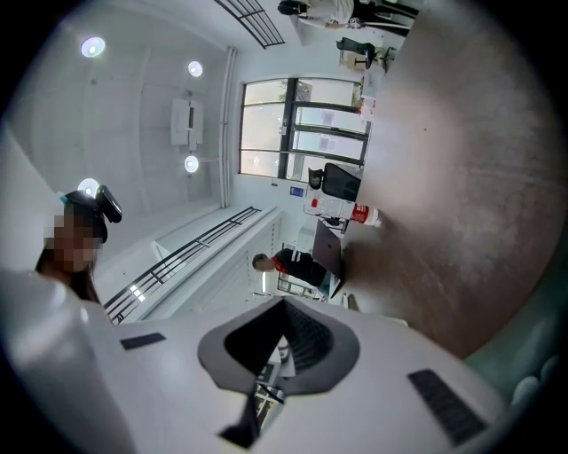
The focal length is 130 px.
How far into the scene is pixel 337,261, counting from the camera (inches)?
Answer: 25.2 in
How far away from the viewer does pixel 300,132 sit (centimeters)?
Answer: 367.3 cm
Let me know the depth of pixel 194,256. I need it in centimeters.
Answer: 258.6 cm
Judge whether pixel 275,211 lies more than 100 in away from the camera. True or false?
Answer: true
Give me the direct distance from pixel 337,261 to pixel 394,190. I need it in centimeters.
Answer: 43.6 cm
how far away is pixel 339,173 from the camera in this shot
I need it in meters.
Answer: 1.202 m
